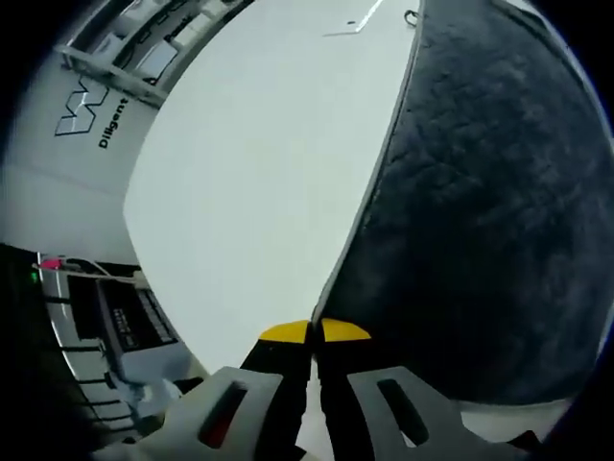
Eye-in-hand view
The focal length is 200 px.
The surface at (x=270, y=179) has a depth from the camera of 6.9 in.
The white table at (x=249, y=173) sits 7.4 in from the camera.
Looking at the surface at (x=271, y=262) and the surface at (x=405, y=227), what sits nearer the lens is the surface at (x=405, y=227).
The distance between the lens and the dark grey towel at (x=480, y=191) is 3.5 in.
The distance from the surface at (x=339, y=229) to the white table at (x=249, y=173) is 4.2 in.
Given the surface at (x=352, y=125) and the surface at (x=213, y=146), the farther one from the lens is the surface at (x=213, y=146).
